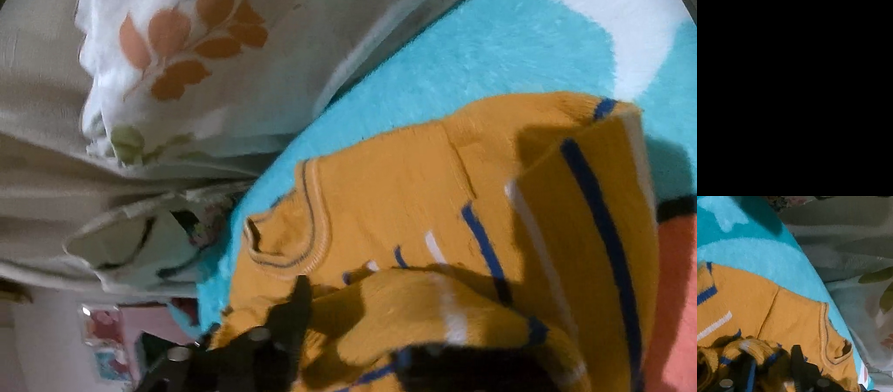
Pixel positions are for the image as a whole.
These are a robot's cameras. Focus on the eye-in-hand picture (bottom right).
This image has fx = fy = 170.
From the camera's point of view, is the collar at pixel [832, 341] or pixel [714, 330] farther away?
The collar at pixel [832, 341].

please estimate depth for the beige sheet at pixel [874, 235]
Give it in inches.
8.9 inches.

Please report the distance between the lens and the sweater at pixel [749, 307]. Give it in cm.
13.7 centimetres.

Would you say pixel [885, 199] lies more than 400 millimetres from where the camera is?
No.

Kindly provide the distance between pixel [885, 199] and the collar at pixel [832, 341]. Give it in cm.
22.2 centimetres.

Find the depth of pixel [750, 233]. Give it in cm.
16.4 centimetres.

